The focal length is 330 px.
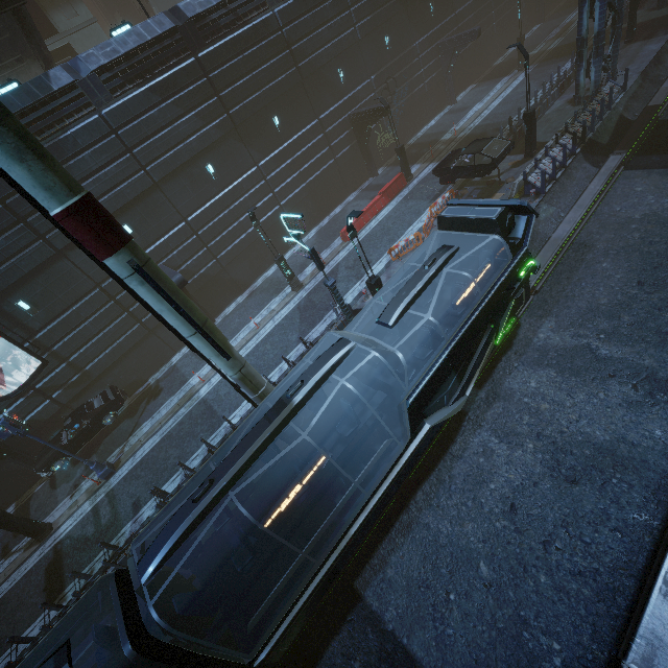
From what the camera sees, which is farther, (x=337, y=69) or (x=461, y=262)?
(x=337, y=69)

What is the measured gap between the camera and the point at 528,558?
888cm

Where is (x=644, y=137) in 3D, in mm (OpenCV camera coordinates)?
(16792, -10640, 18062)

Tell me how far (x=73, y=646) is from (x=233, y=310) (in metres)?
16.8

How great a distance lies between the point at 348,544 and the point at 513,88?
35511 mm

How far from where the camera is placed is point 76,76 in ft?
51.8

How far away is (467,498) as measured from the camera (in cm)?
1041

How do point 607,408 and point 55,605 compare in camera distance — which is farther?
point 55,605

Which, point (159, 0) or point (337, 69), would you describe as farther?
point (159, 0)

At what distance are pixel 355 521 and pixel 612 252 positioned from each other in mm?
15145

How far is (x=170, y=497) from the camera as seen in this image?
44.4 feet

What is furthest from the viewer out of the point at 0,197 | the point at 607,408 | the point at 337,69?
the point at 337,69

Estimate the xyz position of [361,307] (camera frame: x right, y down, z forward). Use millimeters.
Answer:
(1416, -1362, 17094)

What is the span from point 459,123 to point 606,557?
1192 inches

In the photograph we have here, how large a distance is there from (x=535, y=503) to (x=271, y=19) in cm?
2732

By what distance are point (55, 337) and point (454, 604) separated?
2098cm

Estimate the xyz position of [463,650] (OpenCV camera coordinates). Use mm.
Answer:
(3213, 7832, 8258)

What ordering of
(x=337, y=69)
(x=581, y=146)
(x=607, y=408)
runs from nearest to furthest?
(x=607, y=408)
(x=581, y=146)
(x=337, y=69)

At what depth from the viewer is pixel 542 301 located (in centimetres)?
1408

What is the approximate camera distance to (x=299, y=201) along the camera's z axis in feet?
80.1

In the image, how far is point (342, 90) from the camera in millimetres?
24344

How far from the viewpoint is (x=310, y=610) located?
8.41 meters

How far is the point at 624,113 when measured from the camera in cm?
1984
